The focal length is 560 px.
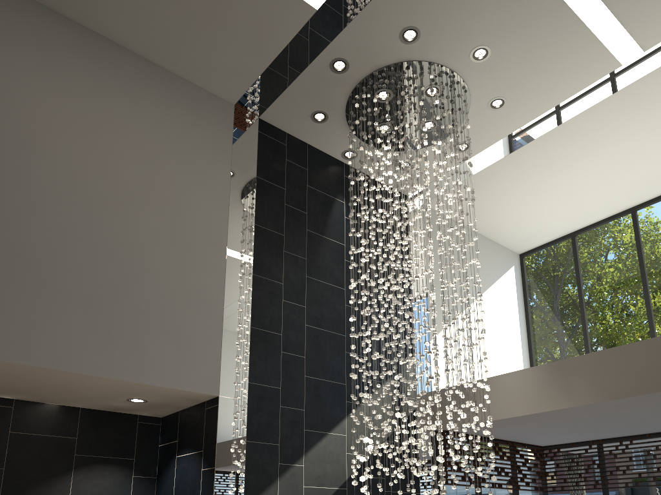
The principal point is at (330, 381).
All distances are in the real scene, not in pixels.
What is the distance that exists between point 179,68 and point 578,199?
528cm

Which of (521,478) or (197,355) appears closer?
(197,355)

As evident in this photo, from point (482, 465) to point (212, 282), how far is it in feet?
13.4

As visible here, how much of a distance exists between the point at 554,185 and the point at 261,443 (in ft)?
16.8

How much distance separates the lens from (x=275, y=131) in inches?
241

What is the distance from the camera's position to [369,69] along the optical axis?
212 inches

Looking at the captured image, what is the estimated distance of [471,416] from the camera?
641cm

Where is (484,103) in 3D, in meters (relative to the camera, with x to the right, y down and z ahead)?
(1.61, -2.90, 5.81)

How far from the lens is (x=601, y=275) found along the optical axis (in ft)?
25.9

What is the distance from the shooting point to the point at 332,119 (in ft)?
19.8

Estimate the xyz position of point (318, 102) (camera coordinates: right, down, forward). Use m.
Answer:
(-0.12, -2.90, 5.80)

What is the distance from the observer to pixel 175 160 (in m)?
5.23

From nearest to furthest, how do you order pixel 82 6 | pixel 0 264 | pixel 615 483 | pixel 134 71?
pixel 0 264, pixel 82 6, pixel 134 71, pixel 615 483

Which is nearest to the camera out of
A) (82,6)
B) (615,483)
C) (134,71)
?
(82,6)

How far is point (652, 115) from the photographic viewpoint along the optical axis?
5982mm

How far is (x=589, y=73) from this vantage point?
214 inches

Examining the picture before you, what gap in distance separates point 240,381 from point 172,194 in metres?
1.83

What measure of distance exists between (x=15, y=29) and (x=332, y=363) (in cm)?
398

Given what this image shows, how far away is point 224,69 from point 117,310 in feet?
8.74

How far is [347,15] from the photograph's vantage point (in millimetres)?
4811

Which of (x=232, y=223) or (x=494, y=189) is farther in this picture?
(x=494, y=189)

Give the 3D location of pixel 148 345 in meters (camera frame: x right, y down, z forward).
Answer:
(-1.53, -0.30, 4.70)

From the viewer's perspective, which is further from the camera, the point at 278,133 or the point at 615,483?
the point at 615,483
